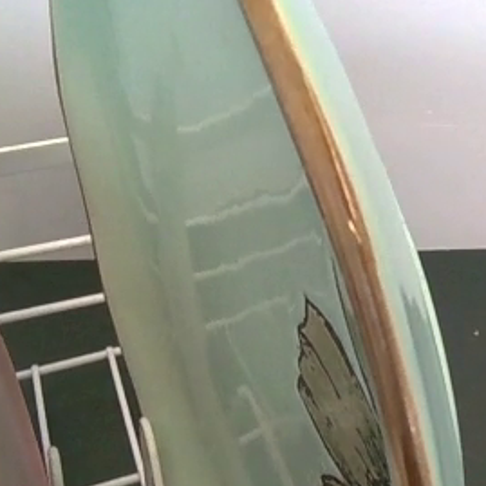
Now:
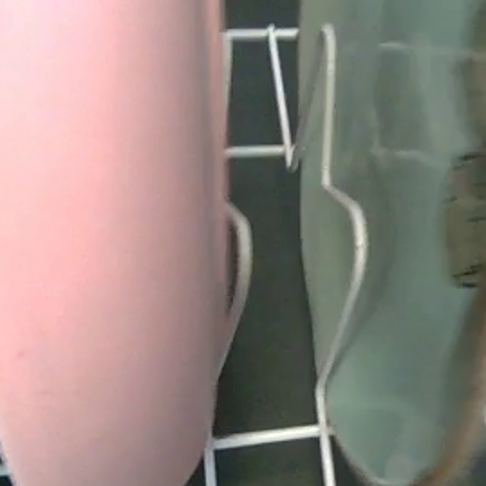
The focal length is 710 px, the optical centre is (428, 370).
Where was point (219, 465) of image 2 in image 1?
out of view
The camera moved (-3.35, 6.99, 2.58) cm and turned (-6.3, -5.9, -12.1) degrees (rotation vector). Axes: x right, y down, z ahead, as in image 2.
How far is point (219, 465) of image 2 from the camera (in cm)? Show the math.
In image 1: out of view, so can't triangulate
Estimated depth ≈ 22.2 cm
